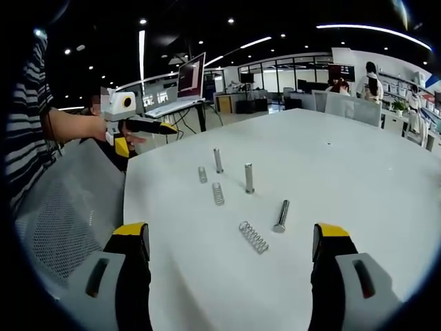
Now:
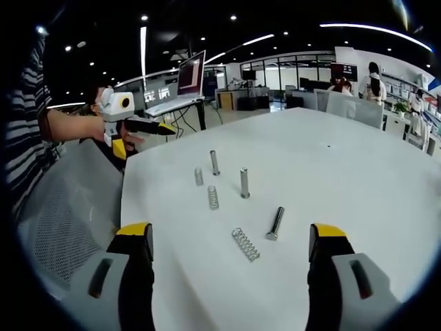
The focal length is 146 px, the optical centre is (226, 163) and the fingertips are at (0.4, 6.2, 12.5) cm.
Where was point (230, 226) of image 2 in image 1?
[236, 220]
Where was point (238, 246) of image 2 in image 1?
[246, 239]
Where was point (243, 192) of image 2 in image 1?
[248, 187]
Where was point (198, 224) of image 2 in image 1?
[203, 220]
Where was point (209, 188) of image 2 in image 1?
[213, 185]
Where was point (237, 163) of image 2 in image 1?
[240, 161]
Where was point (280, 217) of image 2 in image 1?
[286, 209]
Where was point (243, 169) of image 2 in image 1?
[248, 164]
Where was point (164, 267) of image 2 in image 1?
[161, 267]
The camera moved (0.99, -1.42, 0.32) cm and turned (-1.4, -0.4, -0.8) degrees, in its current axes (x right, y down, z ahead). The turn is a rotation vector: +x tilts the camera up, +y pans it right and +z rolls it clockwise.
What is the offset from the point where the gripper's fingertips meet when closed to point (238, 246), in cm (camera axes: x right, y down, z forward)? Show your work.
Match in image 1: (246, 239)
Lens distortion: too large to triangulate
Depth ≈ 17.7 cm
Right of the camera ≈ 1.7 cm
Down from the camera ≈ 11.4 cm
From the fingertips = (right, down, depth) − fingertips = (1.7, 11.4, 17.7) − (0.4, 6.2, 12.5) = (1.3, 5.2, 5.2) cm
If I closed now, would that point be between the fingertips? no
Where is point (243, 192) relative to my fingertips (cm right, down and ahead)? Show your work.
Match in image 1: (248, 187)
Lens distortion: small
With the camera's turn undone = (248, 187) rotated by (1.4, 0.4, 0.8) degrees = (249, 184)
Shift in y = 184 − 192 = -8 px, too small to triangulate
Depth ≈ 25.4 cm
Right of the camera ≈ 3.1 cm
Down from the camera ≈ 5.1 cm
From the fingertips = (right, down, depth) − fingertips = (3.1, 5.1, 25.4) − (0.4, 6.2, 12.5) = (2.7, -1.1, 12.9) cm
If I closed now, would that point be between the fingertips? no
